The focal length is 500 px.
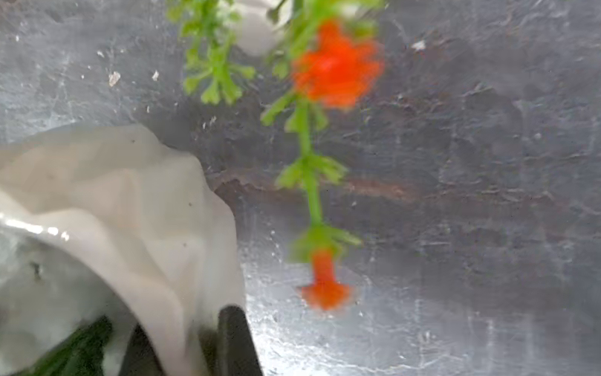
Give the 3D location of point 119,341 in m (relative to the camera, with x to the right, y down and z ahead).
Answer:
(-0.032, 0.025, 0.090)

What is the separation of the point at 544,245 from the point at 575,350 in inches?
1.43

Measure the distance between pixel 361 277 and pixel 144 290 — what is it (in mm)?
158

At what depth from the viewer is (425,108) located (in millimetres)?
221

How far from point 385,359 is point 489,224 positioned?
0.064 metres

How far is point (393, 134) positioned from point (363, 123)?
0.040ft

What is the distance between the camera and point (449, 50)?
0.219 m

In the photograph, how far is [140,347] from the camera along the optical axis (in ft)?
0.281

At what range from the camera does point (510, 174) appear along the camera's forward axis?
0.225 m

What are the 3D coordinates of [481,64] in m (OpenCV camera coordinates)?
(0.071, -0.049, 0.220)

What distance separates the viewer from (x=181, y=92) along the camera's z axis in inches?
8.39

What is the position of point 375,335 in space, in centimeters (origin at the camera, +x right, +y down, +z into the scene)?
(2.6, 5.2, 22.8)

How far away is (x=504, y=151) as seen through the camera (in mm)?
224

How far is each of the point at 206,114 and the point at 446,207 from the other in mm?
102

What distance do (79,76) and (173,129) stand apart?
0.163ft

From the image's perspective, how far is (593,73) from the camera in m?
0.224

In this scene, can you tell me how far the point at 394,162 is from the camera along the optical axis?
222 millimetres

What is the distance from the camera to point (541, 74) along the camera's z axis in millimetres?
222
